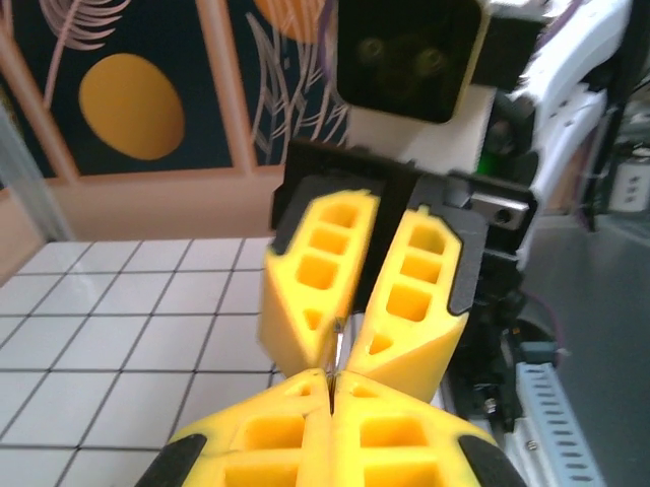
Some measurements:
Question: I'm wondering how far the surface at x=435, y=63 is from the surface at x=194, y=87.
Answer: around 63.1 centimeters

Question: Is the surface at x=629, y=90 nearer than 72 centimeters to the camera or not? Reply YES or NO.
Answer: YES

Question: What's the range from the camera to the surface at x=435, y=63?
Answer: around 11.7 centimeters

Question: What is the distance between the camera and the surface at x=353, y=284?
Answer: around 11.7 centimeters

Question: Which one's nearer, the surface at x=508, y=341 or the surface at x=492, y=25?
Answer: the surface at x=492, y=25

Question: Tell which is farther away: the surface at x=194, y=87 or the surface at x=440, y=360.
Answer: the surface at x=194, y=87

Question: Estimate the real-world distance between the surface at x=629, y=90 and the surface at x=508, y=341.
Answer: around 30.4 centimeters

